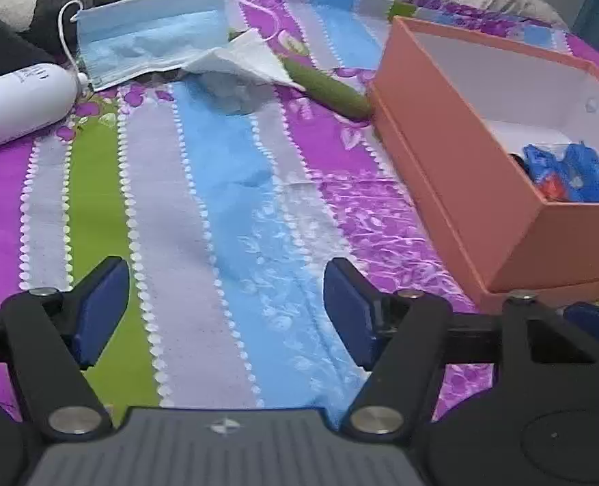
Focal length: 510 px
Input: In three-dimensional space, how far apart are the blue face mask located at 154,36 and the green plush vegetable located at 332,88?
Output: 20.7cm
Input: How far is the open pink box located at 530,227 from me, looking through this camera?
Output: 33.1cm
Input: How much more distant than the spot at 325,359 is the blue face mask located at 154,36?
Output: 15.6cm
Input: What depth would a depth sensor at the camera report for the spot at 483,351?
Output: 9.8cm
